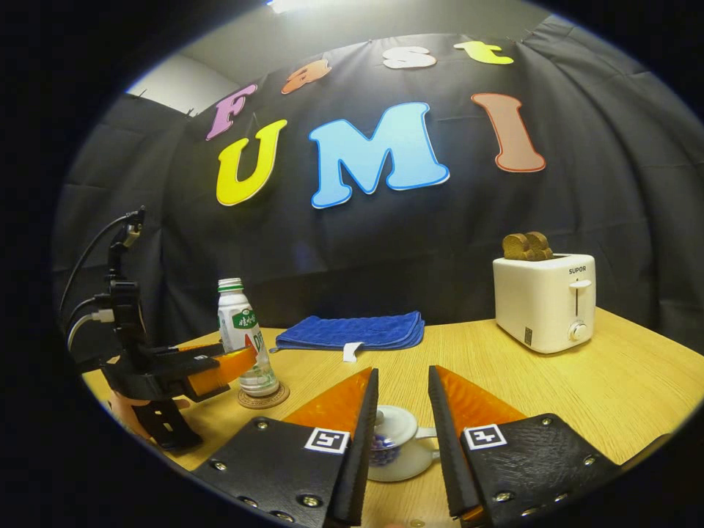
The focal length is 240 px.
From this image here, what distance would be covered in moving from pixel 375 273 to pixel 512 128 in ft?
2.003

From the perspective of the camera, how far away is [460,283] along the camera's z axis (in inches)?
20.61

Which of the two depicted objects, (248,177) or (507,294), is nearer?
(507,294)

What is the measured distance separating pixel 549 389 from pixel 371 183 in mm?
573

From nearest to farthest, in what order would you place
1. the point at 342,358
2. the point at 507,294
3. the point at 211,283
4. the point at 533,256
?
the point at 533,256 < the point at 507,294 < the point at 342,358 < the point at 211,283

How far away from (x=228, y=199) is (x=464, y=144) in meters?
0.691

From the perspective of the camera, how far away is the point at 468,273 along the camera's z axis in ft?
1.689

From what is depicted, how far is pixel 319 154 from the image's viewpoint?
0.571 metres

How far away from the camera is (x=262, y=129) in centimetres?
59.5

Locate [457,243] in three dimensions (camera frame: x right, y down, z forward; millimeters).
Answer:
(248, -58, 516)

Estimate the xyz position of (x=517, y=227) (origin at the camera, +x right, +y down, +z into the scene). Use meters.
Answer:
(0.398, -0.106, 0.466)

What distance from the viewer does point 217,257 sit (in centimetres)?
67.5

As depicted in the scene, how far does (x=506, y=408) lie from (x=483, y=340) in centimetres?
35.6

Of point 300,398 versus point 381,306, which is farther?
point 381,306

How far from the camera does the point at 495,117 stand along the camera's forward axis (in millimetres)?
449

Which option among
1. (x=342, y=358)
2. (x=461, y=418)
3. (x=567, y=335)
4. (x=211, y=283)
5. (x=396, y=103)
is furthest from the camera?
(x=211, y=283)

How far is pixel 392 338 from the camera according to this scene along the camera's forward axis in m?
0.446

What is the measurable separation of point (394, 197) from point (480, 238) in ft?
0.777

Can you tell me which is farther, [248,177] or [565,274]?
[248,177]

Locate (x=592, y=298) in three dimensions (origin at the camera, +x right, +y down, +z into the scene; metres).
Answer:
(0.324, 0.053, 0.192)

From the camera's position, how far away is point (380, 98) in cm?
54.2

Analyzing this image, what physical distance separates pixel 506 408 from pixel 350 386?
8.0 cm

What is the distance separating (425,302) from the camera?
55.5 cm
